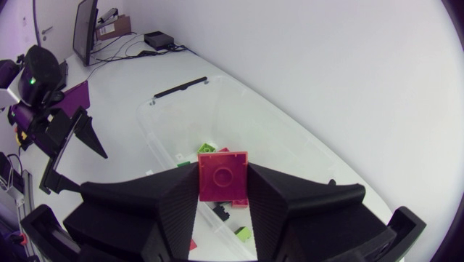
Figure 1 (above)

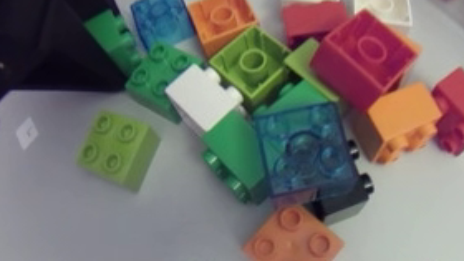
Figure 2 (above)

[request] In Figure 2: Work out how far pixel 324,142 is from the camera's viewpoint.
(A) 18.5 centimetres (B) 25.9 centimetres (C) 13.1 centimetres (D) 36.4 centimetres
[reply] C
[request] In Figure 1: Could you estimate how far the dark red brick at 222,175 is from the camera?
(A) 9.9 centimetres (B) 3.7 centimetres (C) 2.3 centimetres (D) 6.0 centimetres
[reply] A
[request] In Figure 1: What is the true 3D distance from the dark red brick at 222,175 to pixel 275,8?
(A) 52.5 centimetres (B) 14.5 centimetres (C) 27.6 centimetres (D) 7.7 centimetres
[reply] A
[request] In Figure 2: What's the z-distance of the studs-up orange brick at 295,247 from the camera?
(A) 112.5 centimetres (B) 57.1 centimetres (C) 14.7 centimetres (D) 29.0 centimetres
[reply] C
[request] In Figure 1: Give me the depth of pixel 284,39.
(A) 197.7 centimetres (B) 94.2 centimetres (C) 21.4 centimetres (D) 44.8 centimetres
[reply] D
